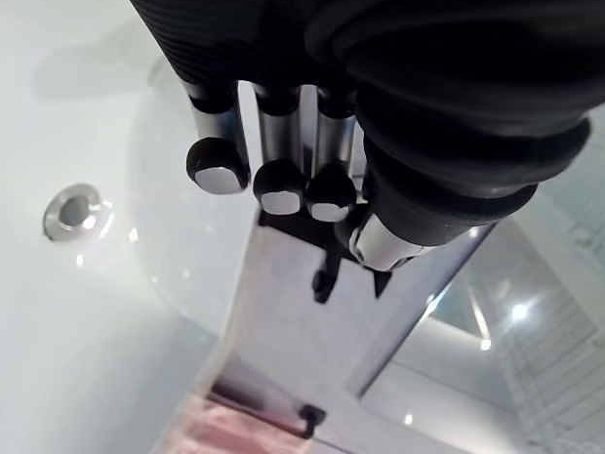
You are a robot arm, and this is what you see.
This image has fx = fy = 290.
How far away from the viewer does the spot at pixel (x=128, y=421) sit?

29.7 cm

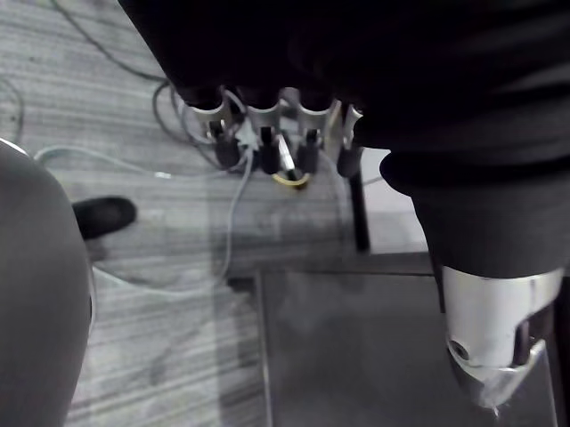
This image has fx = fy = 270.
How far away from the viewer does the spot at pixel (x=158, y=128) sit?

58.4 cm

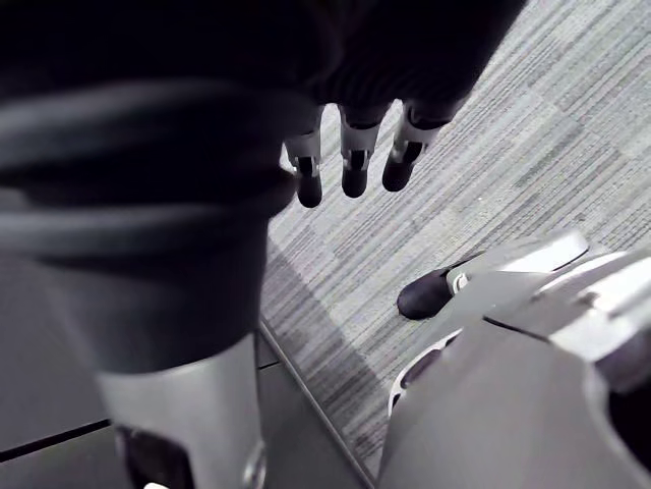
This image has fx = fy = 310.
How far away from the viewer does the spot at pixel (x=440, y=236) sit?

58.8 cm

